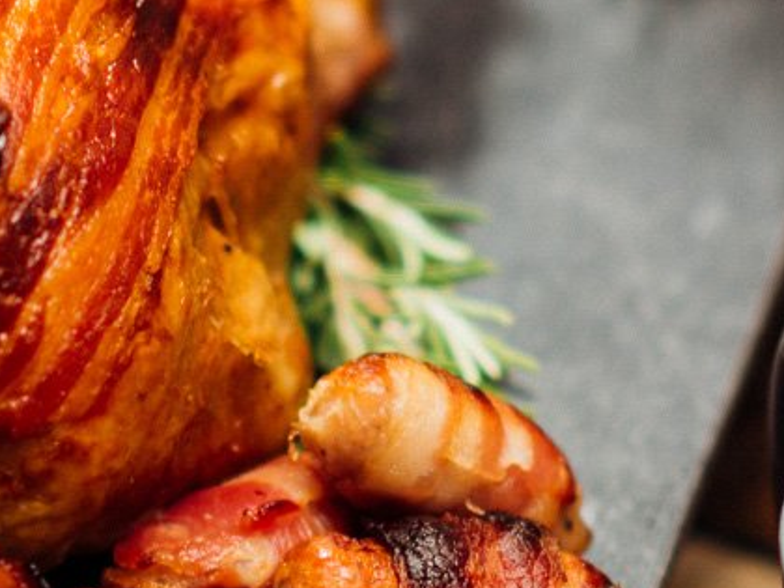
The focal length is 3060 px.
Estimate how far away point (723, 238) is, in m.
0.565
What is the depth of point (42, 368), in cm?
44.9
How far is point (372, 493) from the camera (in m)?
0.461
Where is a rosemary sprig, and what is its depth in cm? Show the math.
Position in the image: (392, 269)
Endpoints: (316, 174), (490, 385)
Apparent span = √((490 - 316)² + (385 - 174)²) = 273 px
Actual span ≈ 4.8 cm
Depth = focal length · actual span / apparent span = 3060 · 4.8 / 273 = 53.8 cm
